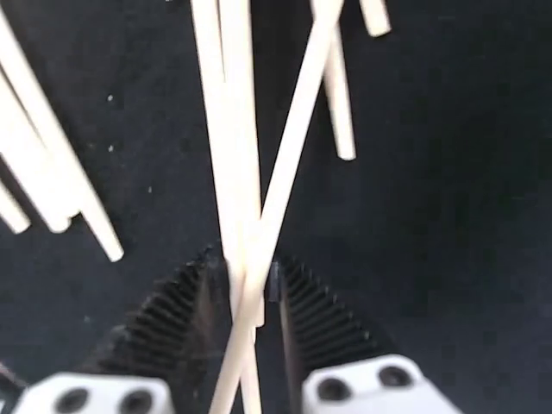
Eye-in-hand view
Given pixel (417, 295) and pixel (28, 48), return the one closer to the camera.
pixel (28, 48)
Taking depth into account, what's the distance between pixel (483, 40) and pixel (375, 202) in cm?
6.2
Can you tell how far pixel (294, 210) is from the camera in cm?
13.9
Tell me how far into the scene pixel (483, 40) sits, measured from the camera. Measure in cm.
12.5
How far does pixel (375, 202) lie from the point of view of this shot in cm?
14.1
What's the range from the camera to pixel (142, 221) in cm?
13.4
